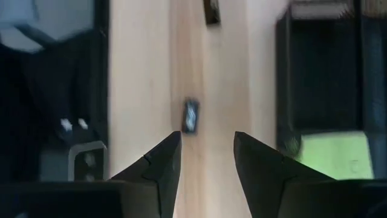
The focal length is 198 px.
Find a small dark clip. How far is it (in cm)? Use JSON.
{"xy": [190, 116], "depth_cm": 18.3}
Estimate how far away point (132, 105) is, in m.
0.193
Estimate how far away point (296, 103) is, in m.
0.177
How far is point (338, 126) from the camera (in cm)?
17.1
